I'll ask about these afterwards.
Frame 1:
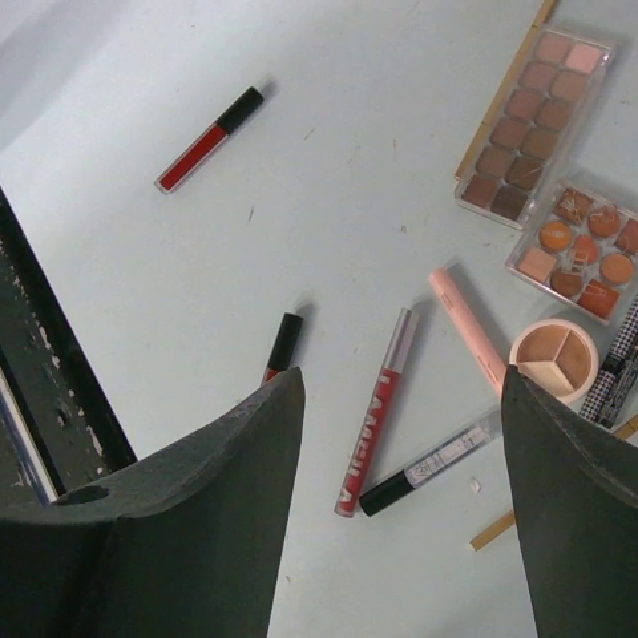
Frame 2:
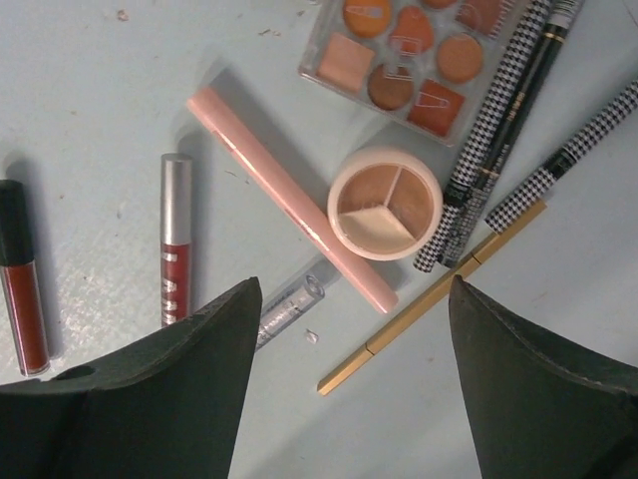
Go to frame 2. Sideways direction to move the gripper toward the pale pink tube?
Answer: left
